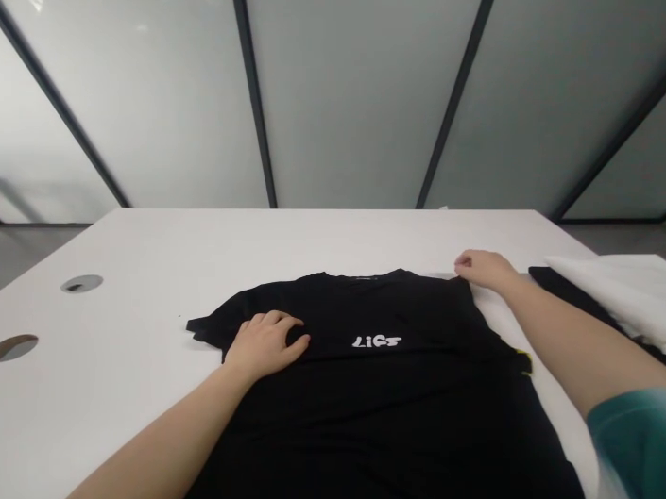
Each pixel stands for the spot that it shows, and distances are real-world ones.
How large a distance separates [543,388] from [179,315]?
1.822ft

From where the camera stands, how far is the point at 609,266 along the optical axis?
0.49 m

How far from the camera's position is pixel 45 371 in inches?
14.90

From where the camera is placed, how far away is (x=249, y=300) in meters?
0.51

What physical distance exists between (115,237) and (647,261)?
1.08m

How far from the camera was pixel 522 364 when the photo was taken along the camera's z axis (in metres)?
0.39

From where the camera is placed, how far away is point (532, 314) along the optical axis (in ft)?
1.19

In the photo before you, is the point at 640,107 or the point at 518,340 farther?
the point at 640,107

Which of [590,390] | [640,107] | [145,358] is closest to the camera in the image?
[590,390]

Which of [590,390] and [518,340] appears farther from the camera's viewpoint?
[518,340]

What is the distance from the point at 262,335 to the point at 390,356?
0.612ft

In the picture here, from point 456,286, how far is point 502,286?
0.10 metres

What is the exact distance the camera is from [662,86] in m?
1.67

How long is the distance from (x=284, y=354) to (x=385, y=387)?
142mm

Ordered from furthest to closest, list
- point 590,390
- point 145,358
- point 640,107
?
point 640,107 → point 145,358 → point 590,390

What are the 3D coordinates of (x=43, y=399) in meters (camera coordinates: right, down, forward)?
(-0.391, 0.266, 0.345)

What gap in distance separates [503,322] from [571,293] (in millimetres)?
157

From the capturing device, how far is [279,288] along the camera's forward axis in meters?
0.54

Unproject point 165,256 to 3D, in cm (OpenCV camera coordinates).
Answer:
(-36.2, 2.4, 63.0)

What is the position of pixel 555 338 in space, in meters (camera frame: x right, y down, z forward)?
(0.247, 0.133, 0.316)

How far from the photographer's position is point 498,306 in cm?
48.4

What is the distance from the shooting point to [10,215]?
2270 mm
